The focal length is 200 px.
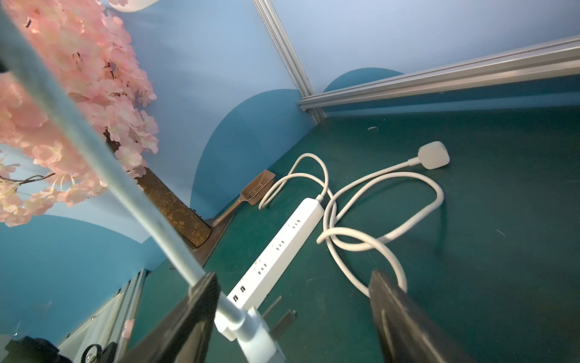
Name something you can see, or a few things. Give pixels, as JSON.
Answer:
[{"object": "plug", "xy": [251, 332]}]

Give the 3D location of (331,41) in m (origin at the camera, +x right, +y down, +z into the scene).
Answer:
(0.110, -0.317, 0.536)

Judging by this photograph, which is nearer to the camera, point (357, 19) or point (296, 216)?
point (296, 216)

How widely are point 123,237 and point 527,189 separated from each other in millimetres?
832

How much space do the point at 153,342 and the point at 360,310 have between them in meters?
0.217

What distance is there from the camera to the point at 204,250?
490mm

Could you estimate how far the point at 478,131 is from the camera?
0.319 metres

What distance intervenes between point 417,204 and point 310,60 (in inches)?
20.51

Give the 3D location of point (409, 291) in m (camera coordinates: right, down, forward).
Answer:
(0.123, 0.116, 0.211)

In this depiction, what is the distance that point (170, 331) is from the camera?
0.225ft

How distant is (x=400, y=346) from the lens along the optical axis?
0.064 m

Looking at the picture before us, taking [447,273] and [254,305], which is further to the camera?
[254,305]

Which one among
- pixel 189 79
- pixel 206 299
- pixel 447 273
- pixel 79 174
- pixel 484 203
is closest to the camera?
pixel 206 299

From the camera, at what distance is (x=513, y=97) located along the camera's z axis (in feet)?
1.024

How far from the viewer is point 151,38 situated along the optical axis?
0.521 meters

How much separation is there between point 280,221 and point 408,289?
253 millimetres

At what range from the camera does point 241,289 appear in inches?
11.97

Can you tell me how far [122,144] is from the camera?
0.388 m
